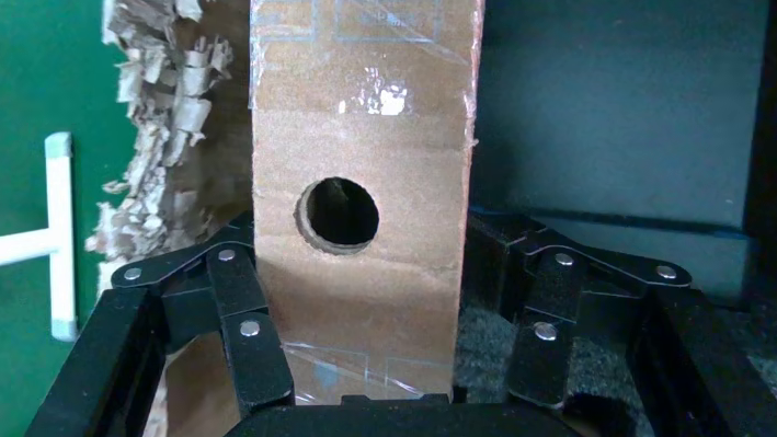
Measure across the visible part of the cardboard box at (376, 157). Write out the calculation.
Actual size ≈ 5.2 cm
Opposite edges: (253, 157), (469, 157)
Size in pixels = 469 − 253 = 216 px
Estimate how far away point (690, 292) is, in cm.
10.3
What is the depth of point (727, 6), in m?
0.224
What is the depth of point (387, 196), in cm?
11.4
